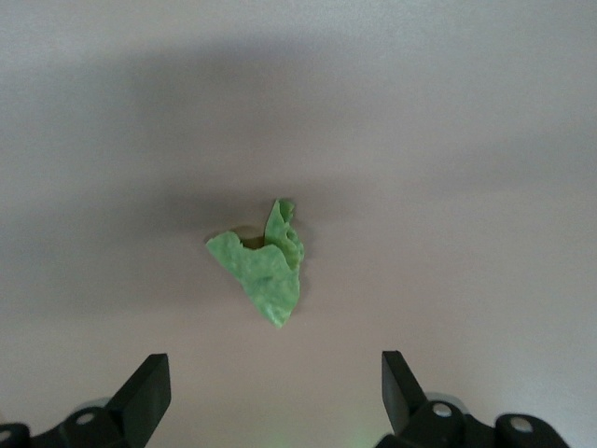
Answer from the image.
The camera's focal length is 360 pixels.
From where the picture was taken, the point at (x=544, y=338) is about 41 centimeters away.
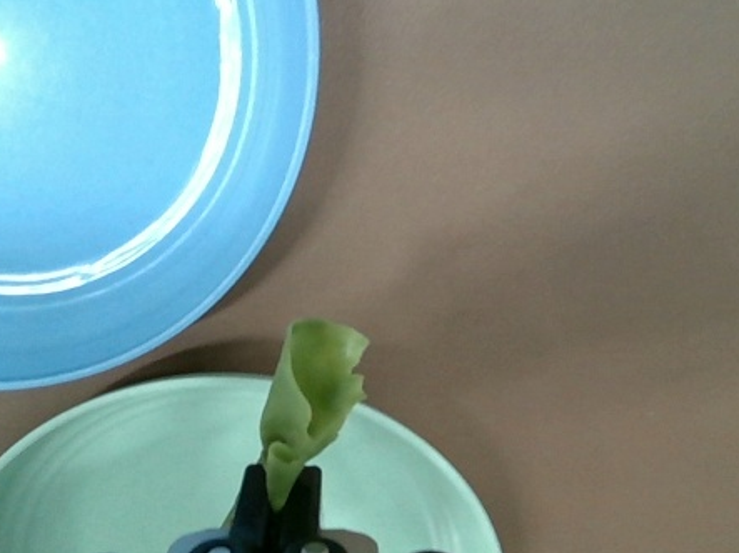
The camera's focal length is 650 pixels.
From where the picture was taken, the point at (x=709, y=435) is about 25 centimeters away.
